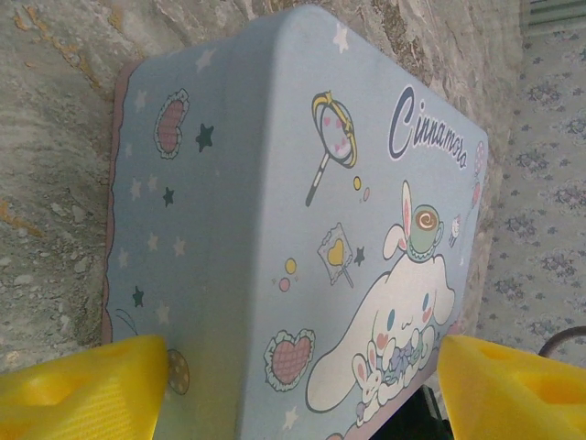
Measured from the camera, the light blue Cinnamoroll tin box near (302, 211) is 8.1 centimetres away.
Along the camera's viewing axis, the spot at pixel (253, 372) is 7.7 centimetres out.
The spot at pixel (152, 272) lies at roughly 10.1 centimetres from the camera.
